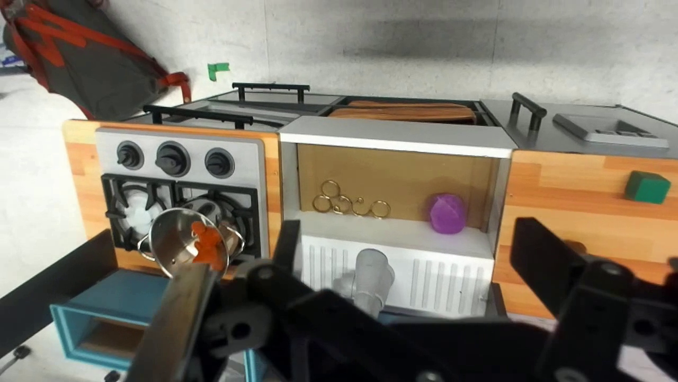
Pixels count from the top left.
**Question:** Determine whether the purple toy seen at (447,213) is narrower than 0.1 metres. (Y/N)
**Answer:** Y

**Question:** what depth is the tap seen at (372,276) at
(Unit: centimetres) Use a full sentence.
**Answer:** The distance from the camera to the tap seen at (372,276) is 55.8 centimetres.

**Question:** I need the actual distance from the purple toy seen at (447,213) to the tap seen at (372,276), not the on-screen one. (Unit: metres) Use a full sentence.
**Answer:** A string stretched from the purple toy seen at (447,213) to the tap seen at (372,276) would measure 0.164 metres.

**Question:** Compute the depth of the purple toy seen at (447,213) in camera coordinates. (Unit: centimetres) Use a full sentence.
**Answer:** From where the picture was taken, the purple toy seen at (447,213) is about 62.0 centimetres away.

